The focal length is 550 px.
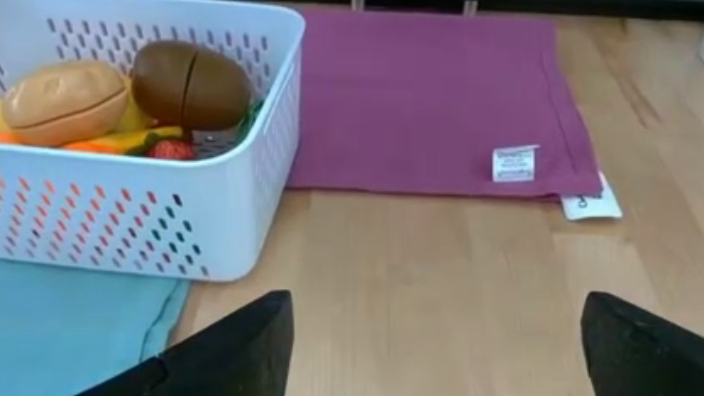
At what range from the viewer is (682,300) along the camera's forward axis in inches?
10.67

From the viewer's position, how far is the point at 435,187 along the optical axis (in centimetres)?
33.1

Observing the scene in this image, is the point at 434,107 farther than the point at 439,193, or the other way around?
the point at 434,107

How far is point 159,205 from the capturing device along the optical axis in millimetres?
235

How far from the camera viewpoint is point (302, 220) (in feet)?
1.029

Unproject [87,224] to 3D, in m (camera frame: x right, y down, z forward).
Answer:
(-0.117, 0.012, 0.251)

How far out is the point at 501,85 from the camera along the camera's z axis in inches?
16.33

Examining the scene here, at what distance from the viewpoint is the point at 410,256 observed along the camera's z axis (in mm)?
294

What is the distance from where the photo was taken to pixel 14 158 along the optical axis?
22.5cm

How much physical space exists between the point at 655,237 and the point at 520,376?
133mm

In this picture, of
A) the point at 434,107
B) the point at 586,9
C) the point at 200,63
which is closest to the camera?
the point at 200,63

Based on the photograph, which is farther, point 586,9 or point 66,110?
point 586,9

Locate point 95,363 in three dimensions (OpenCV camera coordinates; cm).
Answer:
(-11.2, 7.2, 24.4)

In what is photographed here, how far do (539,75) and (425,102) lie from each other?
10.3 cm

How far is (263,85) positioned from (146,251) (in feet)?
0.435

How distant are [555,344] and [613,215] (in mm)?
101

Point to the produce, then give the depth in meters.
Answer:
(115, 97), 0.293 meters

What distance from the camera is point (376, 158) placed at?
0.351 metres
